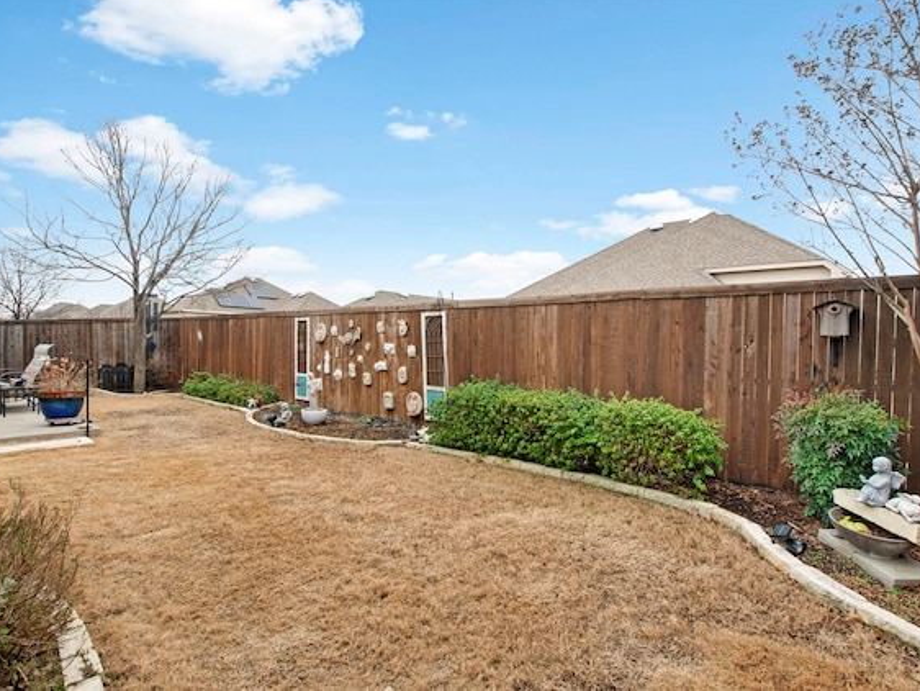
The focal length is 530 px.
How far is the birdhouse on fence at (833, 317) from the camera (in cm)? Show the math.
Edge pixels: (813, 309), (858, 309)
Actual size: about 32.2 cm
Apparent size = 858 - 813 = 45 px
Depth = focal length * actual size / apparent size = 530 * 32.2 / 45 = 379.2 cm
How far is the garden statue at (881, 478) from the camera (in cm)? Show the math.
Edge pixels: (892, 463), (857, 500)
Actual size: about 28.0 cm
Apparent size = sqrt((892 - 857)^2 + (500 - 463)^2) = 51 px
Depth = focal length * actual size / apparent size = 530 * 28.0 / 51 = 291.0 cm
